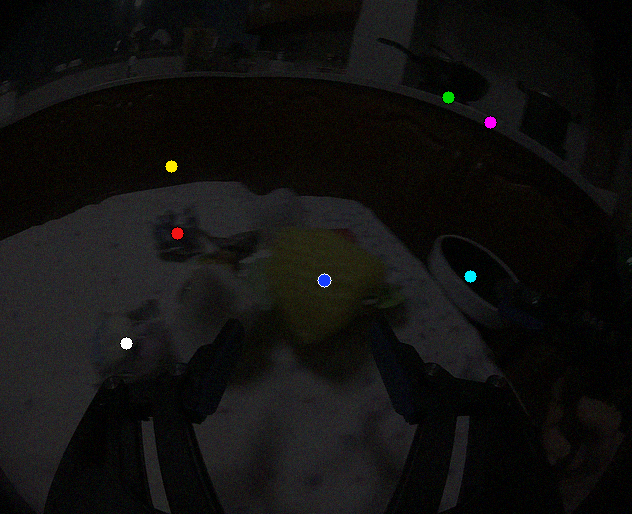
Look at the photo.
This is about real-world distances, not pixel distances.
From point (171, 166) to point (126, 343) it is 146.6 cm.
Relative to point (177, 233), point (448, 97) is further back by 37.7 cm.
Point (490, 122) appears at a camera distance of 41.5 cm.
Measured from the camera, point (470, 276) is 41.0 cm away.
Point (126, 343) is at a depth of 13.0 cm.
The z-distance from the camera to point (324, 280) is 15.4 cm.
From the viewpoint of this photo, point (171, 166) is 126.1 cm away.
